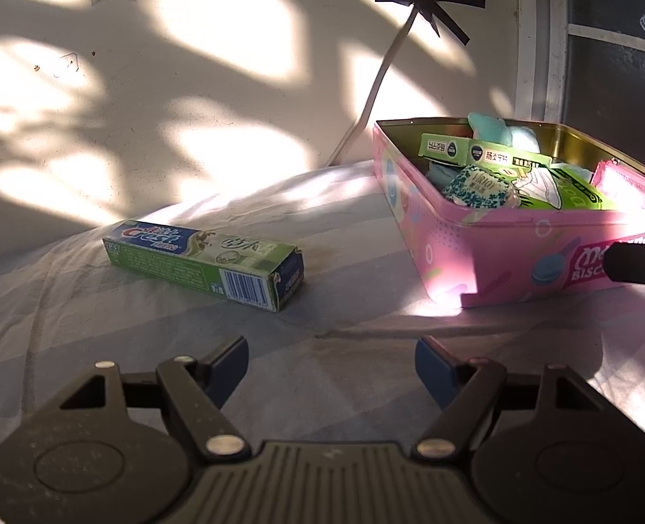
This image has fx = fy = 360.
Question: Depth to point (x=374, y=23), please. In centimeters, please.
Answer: approximately 42.4 cm

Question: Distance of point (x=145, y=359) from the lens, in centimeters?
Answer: approximately 20.4 cm

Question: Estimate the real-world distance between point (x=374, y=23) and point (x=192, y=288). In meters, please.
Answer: approximately 0.430 m

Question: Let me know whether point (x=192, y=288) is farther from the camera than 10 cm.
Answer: yes

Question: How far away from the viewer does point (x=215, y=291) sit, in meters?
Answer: approximately 0.253 m

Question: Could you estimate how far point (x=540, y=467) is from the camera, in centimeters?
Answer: approximately 4.9 cm

